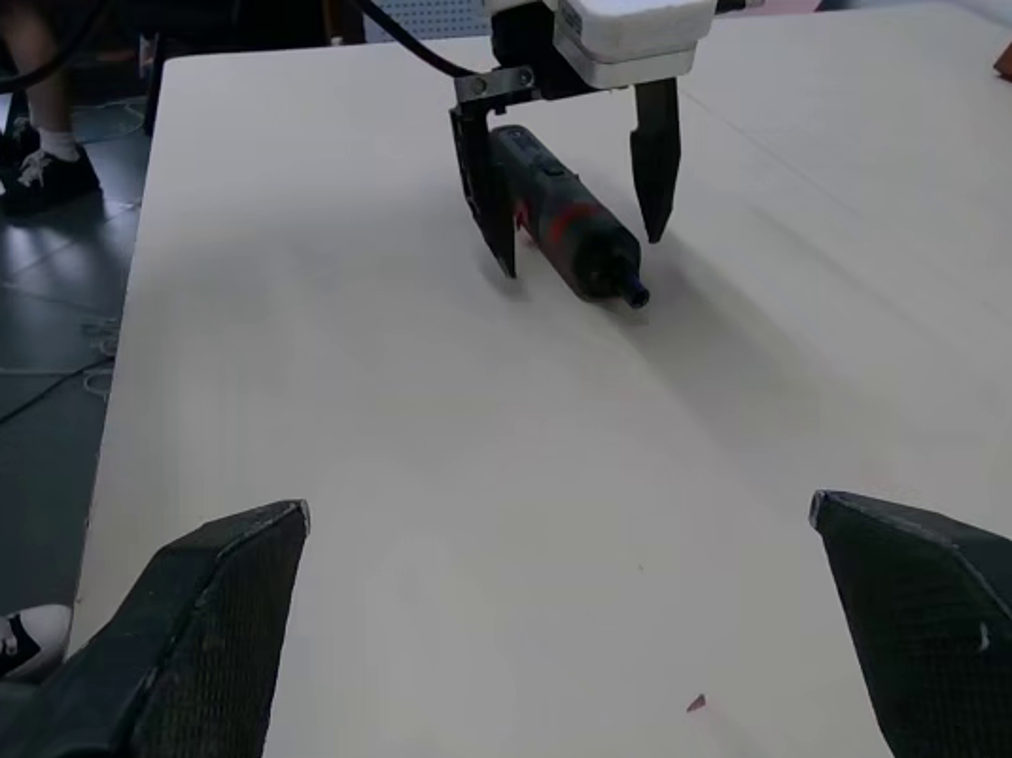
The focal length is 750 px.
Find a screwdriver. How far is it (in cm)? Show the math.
Position in the image: (568, 220)
Endpoints: (536, 246), (591, 194)
Span in pixels = sqrt((591 - 536)^2 + (246 - 194)^2) = 76 px
Actual span ≈ 3.5 cm
Distance = focal length * actual span / span in pixels = 750 * 3.5 / 76 = 34.5 cm
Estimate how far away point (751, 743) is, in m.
0.187
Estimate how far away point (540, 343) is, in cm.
31.7
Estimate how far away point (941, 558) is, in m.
0.074
